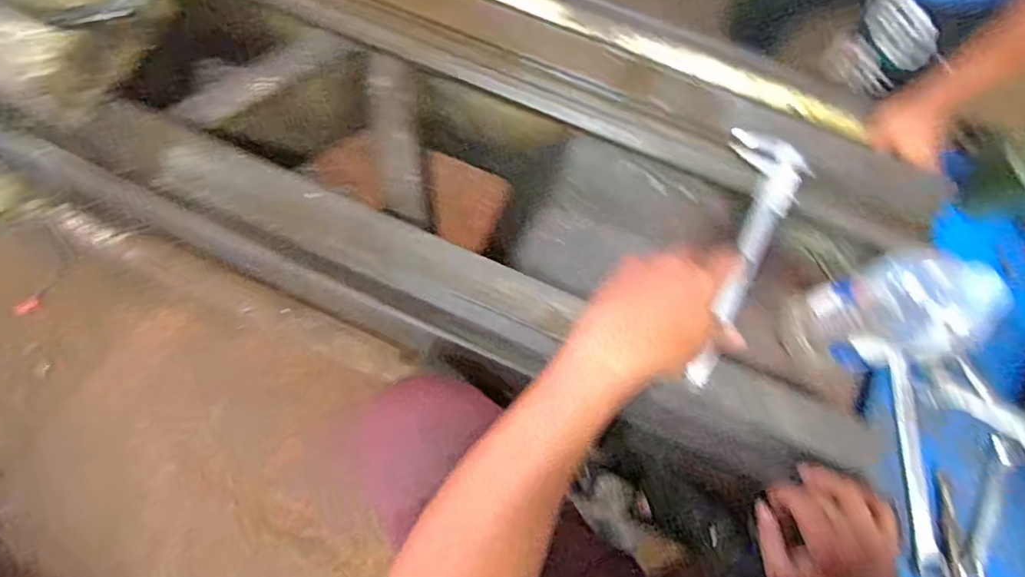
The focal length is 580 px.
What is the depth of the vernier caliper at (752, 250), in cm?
63.7
